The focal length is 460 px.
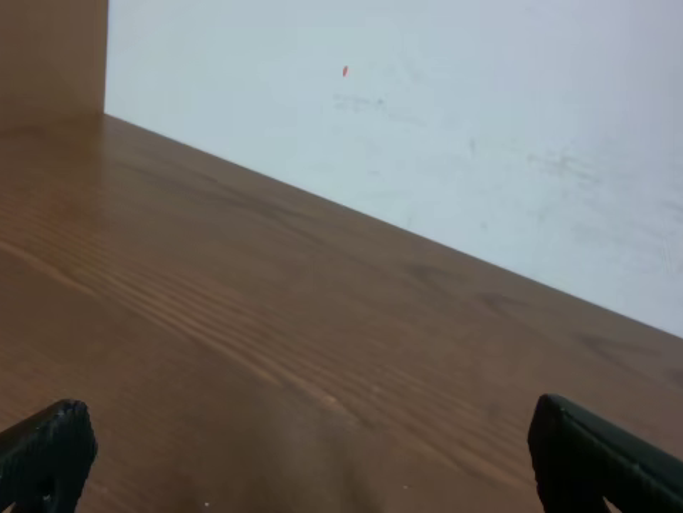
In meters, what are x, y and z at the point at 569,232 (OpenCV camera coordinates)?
(0.274, -0.028, 0.580)

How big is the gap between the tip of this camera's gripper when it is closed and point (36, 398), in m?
0.248

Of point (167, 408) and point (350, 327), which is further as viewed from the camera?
point (350, 327)

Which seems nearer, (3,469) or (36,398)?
(3,469)

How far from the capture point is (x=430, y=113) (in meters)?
0.564

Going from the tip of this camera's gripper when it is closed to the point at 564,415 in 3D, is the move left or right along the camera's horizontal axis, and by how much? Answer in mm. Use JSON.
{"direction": "right", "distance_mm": 50}

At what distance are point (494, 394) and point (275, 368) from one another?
188 millimetres

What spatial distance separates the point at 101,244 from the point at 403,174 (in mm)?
370

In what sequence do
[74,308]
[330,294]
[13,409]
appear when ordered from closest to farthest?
[13,409] < [74,308] < [330,294]

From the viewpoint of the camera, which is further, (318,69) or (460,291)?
(318,69)

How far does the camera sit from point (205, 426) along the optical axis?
28.4 centimetres

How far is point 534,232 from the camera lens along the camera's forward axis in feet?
1.940

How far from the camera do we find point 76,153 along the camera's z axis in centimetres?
54.9

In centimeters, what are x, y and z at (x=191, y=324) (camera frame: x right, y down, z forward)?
(-11.9, 5.4, 35.7)

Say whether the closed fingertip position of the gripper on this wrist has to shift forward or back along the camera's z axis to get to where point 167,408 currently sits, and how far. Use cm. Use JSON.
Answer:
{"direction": "forward", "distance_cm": 19.1}

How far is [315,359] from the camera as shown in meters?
0.367

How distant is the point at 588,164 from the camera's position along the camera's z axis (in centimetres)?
54.4

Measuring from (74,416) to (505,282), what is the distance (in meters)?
0.560

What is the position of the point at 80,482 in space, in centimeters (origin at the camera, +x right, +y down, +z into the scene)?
(-5.2, 4.5, 8.7)

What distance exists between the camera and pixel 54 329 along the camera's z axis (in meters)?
0.310

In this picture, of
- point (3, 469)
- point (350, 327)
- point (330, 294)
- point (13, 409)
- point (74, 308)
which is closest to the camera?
point (3, 469)

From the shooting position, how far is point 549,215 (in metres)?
0.578

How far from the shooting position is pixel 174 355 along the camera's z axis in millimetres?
324

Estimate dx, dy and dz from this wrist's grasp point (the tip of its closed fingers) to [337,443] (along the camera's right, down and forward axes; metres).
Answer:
(0.006, 0.090, 0.210)

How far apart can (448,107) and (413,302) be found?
24.0cm

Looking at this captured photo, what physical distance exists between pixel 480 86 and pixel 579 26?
4.21 inches

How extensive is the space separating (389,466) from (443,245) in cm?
37.4
